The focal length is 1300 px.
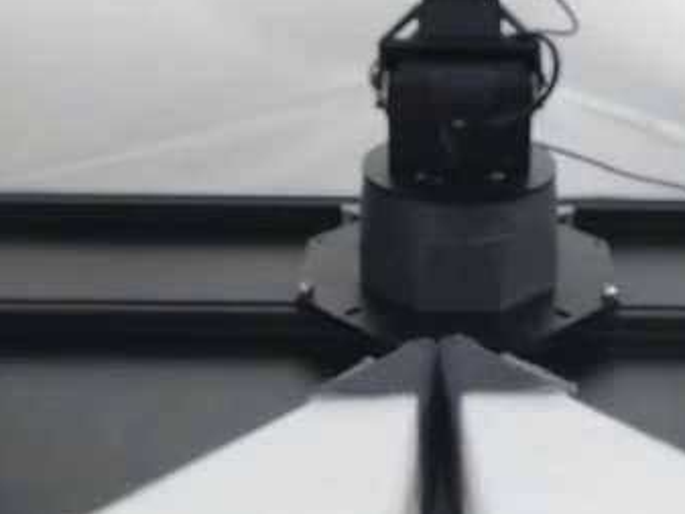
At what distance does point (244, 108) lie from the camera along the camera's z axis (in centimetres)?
102.6

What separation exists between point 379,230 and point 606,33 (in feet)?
1.03

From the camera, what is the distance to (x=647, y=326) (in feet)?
2.45

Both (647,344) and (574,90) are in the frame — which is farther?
(574,90)

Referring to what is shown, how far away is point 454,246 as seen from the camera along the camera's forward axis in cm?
71.5

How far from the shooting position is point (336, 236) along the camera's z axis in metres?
0.84

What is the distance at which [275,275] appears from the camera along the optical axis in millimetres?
853

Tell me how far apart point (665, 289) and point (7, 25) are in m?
0.51

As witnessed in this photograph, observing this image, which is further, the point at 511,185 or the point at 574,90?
the point at 574,90

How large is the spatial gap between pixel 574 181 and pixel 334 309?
30.7 centimetres

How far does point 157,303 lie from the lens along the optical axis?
786 millimetres

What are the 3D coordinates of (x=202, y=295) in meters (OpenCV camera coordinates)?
(-0.088, 0.025, 0.828)

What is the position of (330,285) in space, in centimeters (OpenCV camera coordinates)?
(-0.7, 1.7, 77.9)

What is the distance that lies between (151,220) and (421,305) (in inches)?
10.52

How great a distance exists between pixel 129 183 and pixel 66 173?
48 mm

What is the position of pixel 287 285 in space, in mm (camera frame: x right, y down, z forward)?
(-35, 18, 839)

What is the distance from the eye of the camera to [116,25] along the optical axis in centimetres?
98.0

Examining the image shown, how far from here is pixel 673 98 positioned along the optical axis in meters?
0.96

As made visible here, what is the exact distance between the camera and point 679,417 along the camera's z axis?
26.73 inches

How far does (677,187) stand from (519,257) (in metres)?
0.30
